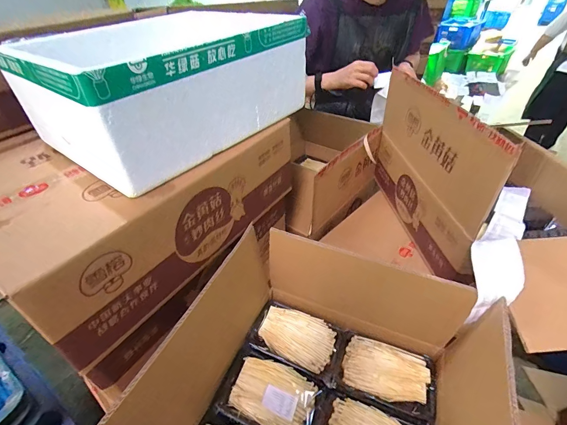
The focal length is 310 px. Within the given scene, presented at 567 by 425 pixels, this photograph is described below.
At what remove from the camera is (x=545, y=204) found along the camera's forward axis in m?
0.91

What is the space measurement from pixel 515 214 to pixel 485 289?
1.535 ft

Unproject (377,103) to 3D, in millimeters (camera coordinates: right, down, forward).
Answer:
(315, -367, 1051)

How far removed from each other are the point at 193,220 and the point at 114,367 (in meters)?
0.26

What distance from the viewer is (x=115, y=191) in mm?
428

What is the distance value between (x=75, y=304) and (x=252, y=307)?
1.133 ft

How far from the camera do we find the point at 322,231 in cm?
90.2

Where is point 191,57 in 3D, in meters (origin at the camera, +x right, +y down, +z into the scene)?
(-0.118, -0.199, 0.394)

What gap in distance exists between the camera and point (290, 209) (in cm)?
82.1

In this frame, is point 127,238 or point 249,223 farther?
point 249,223

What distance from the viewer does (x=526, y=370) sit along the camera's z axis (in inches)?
44.08

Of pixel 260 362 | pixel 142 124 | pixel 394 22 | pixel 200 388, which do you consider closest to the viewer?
pixel 142 124

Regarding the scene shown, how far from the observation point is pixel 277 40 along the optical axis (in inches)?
19.79

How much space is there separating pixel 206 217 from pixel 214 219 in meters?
0.02

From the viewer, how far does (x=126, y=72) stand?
0.33 m

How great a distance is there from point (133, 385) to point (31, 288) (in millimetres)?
168

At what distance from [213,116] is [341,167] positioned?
1.546 feet

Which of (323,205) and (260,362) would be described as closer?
(260,362)

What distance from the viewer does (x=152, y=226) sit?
401 mm

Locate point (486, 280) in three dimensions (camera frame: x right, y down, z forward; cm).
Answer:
(31.9, 10.7, 49.5)

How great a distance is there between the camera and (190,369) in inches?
18.76

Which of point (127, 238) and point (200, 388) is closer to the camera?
point (127, 238)

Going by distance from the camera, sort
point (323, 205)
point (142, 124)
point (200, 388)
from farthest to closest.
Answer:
point (323, 205) > point (200, 388) > point (142, 124)
